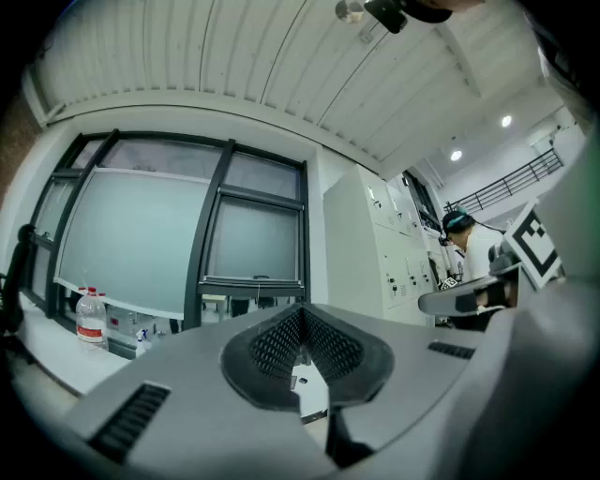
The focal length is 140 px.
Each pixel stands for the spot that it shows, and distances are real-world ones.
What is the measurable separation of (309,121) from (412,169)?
15.375ft

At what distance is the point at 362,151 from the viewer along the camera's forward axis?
6.132 ft

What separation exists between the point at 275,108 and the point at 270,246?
1570mm

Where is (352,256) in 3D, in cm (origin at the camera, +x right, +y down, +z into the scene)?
(30.5, 10.5, 79.5)

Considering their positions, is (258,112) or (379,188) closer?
(379,188)

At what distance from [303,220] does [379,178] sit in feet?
2.594

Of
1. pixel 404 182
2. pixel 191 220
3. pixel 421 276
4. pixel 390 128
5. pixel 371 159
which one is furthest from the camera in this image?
pixel 404 182

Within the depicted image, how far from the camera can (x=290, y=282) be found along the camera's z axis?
46.26 inches

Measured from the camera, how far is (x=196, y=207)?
105.2cm

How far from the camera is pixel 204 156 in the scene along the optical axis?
1249 mm

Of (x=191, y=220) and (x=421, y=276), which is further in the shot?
(x=191, y=220)

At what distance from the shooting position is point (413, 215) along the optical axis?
1.159 m

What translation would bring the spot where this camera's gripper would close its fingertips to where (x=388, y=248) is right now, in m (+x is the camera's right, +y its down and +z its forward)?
(0.480, 0.005, 0.603)

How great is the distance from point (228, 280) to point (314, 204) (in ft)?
3.321

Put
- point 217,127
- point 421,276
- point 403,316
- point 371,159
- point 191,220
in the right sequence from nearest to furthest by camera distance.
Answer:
point 403,316
point 421,276
point 191,220
point 217,127
point 371,159

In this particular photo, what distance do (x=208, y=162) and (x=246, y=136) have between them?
0.509 m

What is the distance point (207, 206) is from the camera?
101.3cm

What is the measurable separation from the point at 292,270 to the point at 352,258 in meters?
0.646

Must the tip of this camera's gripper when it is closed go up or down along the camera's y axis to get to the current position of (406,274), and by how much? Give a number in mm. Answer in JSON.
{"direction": "down", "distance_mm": 170}

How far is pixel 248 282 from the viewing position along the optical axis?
103.6 cm

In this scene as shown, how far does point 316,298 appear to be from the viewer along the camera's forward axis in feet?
3.527

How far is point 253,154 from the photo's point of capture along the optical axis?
1525 mm

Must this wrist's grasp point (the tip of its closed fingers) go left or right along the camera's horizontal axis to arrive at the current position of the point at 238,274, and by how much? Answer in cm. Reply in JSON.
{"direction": "left", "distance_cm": 51.3}

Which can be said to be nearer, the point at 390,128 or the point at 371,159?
the point at 390,128

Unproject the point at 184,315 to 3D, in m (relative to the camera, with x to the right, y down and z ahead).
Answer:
(-0.785, 0.521, 0.725)

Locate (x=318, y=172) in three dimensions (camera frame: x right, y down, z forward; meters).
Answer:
(0.183, -0.693, 1.389)

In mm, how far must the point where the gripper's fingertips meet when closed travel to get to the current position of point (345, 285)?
783
